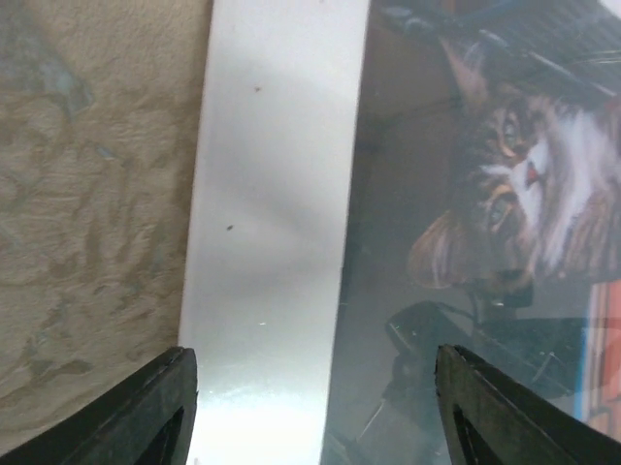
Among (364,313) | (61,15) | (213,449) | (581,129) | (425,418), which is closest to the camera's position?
(61,15)

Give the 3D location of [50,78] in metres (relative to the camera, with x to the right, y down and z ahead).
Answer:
(-0.061, -0.036, 0.087)

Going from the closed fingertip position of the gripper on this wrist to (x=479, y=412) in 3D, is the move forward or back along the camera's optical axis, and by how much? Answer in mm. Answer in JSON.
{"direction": "back", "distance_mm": 25}

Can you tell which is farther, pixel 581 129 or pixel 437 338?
pixel 581 129

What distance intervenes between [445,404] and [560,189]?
0.505ft

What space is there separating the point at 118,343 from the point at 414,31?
14.0 centimetres

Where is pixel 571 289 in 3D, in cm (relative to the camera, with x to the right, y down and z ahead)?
(14.1, 3.0, 20.4)

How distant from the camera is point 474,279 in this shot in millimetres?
163

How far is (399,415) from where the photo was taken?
0.485 ft

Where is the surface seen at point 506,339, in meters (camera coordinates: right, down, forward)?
(0.092, 0.050, 0.178)

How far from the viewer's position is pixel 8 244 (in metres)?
0.085

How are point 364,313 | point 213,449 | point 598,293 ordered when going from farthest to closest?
point 598,293
point 364,313
point 213,449

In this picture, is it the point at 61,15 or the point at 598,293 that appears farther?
the point at 598,293

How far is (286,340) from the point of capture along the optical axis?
12.1 centimetres

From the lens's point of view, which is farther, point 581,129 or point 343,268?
point 581,129

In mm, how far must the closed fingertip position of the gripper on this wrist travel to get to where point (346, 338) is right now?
39

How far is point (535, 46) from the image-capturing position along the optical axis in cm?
17.2

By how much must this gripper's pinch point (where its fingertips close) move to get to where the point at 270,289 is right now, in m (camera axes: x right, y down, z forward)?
(-0.014, -0.017, 0.022)

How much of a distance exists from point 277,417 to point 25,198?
3.70 inches

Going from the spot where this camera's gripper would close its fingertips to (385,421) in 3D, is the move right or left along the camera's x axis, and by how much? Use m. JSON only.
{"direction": "right", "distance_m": 0.027}

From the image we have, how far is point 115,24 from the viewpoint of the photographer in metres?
0.093

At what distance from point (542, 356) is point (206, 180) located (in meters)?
0.191

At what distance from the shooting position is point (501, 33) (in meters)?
0.160

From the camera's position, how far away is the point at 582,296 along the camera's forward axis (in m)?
0.211

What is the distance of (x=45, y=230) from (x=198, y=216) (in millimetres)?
36

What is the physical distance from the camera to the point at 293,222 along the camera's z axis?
0.391 ft

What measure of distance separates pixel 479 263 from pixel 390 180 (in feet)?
0.201
